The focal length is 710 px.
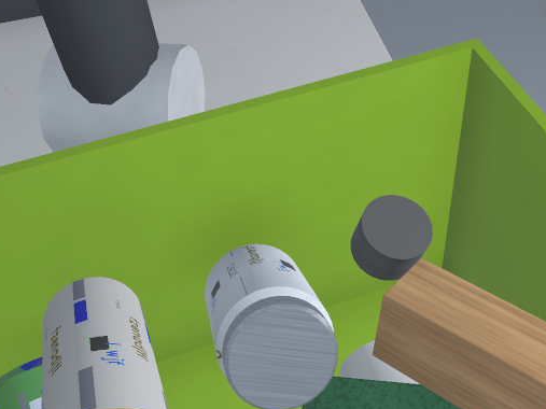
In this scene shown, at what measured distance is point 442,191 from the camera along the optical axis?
0.499 metres

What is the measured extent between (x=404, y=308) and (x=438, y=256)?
207mm

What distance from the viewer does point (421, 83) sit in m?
0.419

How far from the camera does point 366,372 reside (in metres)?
0.451

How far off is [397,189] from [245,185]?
0.113 metres

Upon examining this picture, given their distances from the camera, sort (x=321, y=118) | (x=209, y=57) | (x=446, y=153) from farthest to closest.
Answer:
(x=209, y=57) > (x=446, y=153) > (x=321, y=118)

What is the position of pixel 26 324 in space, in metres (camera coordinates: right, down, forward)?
(-0.158, 0.077, 0.464)

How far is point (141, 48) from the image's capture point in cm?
47.9

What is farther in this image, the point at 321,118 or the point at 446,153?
the point at 446,153

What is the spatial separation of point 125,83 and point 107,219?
0.112 m

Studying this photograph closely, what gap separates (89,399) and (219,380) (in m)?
0.250

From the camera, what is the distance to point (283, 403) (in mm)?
362

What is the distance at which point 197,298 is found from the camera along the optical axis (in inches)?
19.70

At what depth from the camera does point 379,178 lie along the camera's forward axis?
46.8 centimetres

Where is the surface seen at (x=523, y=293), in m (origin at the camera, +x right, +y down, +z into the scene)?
(0.156, 0.055, 0.438)

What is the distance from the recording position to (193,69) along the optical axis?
536 mm

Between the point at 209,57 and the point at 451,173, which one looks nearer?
the point at 451,173
